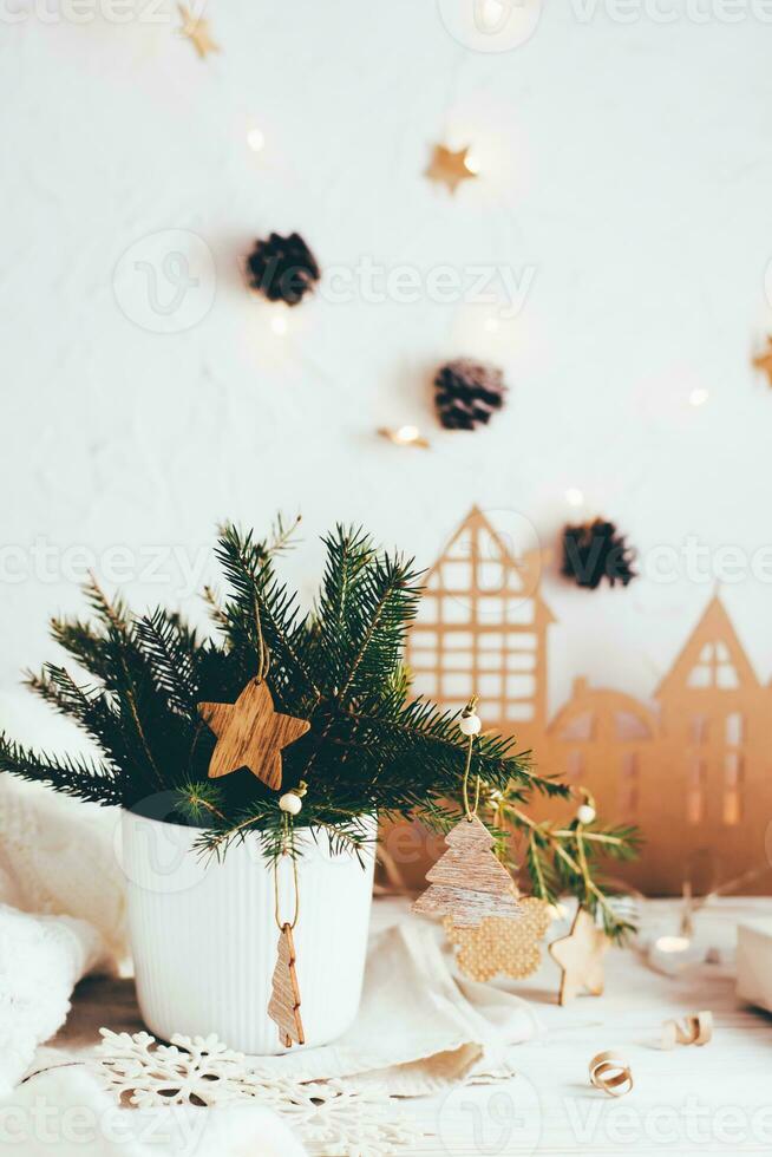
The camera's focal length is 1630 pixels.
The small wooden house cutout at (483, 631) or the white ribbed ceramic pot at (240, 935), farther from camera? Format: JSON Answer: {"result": "small wooden house cutout"}
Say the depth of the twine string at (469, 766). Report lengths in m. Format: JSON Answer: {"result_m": 0.831}
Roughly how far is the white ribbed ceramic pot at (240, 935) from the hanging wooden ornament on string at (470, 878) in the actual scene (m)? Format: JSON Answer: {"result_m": 0.124}
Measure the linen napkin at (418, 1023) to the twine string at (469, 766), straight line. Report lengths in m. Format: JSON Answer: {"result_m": 0.166}
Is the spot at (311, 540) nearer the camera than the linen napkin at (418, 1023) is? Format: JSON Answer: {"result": false}
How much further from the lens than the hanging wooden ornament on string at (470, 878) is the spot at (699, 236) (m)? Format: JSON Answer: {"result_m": 0.357}
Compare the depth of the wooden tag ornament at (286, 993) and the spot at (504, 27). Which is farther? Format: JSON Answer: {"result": "spot at (504, 27)"}
